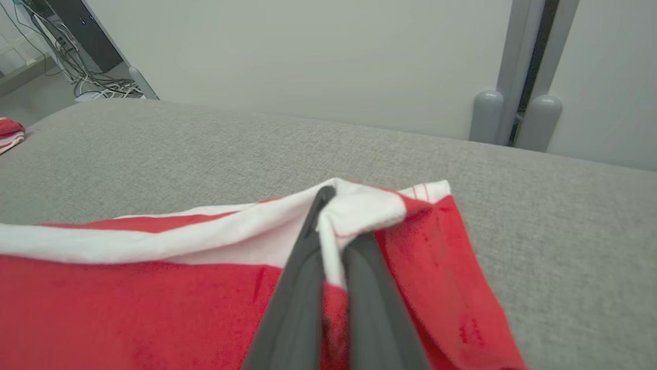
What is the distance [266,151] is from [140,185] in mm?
98

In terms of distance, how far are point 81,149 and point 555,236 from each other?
382 millimetres

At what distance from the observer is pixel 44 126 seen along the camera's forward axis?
13.65 inches

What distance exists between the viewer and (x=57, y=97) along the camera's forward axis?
1267mm

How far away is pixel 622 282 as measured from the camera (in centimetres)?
10.4

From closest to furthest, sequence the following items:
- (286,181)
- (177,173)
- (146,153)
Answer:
(286,181) → (177,173) → (146,153)

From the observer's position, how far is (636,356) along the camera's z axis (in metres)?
0.09

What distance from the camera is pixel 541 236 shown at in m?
0.12

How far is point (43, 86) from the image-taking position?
129.1 centimetres

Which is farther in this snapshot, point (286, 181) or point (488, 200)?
point (286, 181)

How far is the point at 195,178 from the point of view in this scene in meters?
0.21

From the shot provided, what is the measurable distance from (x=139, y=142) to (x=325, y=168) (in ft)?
0.63

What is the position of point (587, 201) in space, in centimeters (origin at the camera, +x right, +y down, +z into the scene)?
(12.8, 0.8, 13.2)

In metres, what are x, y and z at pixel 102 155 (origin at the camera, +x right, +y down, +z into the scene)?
(-0.205, -0.027, 0.261)

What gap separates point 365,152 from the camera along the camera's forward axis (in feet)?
0.62

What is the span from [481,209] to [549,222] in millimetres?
30

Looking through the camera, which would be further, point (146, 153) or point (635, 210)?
point (146, 153)
